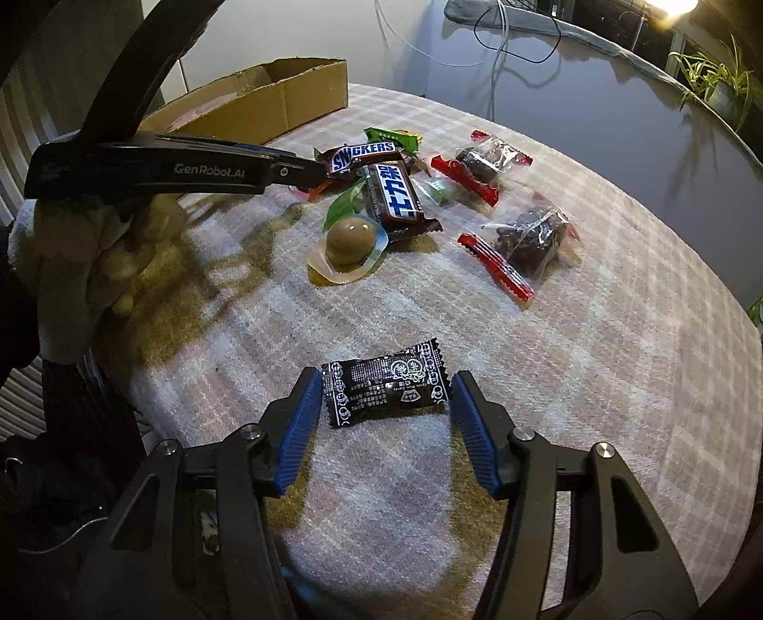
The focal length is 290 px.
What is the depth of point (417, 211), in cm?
16.2
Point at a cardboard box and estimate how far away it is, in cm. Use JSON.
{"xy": [261, 102], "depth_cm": 20.9}
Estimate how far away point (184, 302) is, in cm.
14.3
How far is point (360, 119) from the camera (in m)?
0.276
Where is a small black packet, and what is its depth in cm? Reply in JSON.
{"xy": [411, 377], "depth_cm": 11.5}
